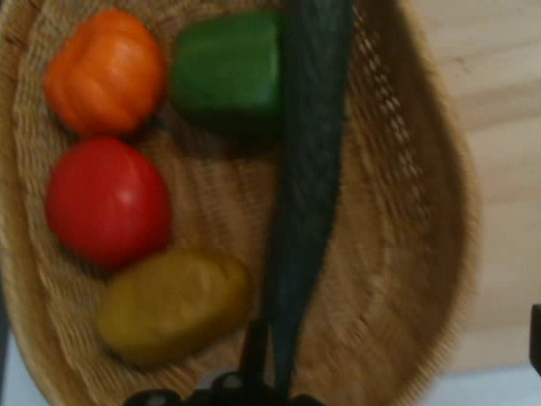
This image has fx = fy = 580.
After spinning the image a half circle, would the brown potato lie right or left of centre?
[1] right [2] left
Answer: [1] right
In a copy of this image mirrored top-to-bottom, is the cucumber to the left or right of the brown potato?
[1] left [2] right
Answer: [2] right
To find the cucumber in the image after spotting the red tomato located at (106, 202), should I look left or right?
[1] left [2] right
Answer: [2] right
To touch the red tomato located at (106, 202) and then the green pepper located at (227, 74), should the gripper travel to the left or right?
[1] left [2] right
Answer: [2] right
